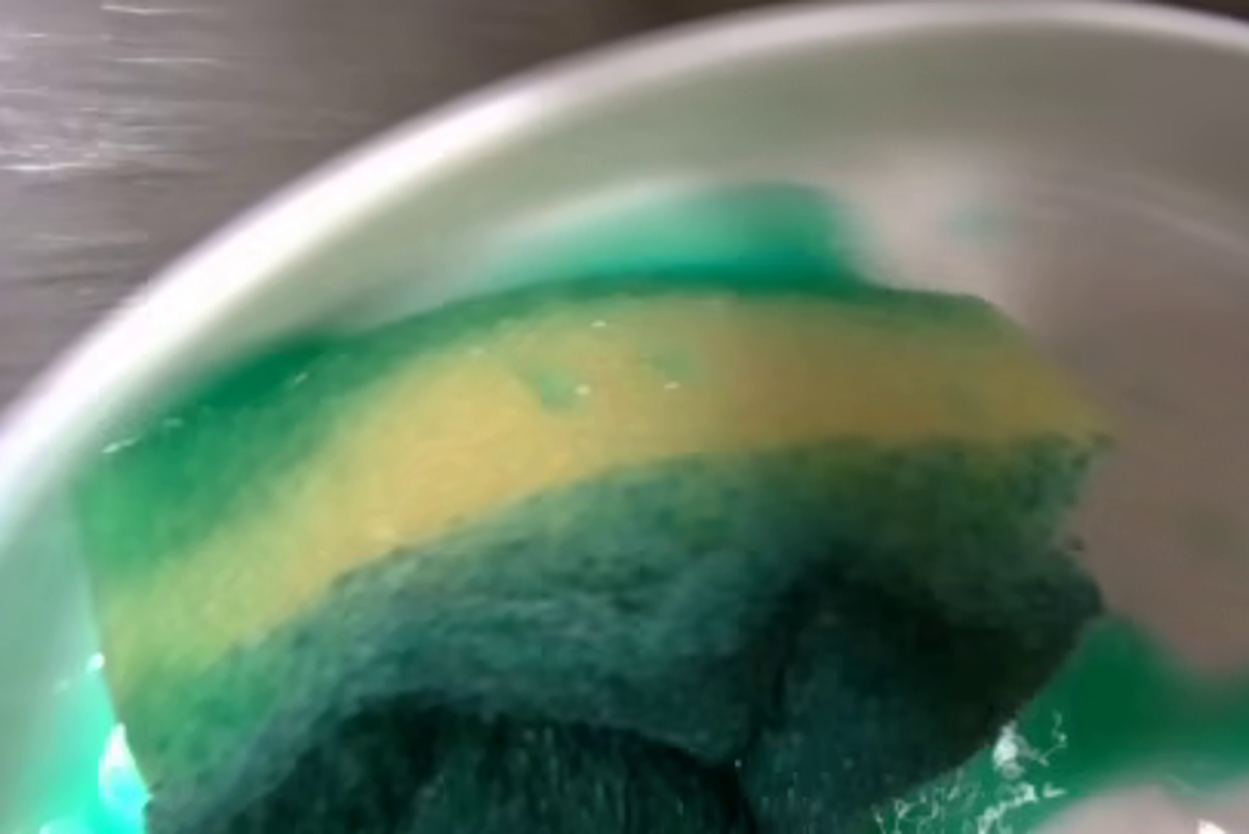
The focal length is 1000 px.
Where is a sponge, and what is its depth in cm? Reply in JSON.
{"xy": [586, 573], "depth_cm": 8.2}
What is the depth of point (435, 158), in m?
0.077
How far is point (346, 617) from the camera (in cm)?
8.3
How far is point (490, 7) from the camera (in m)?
0.075
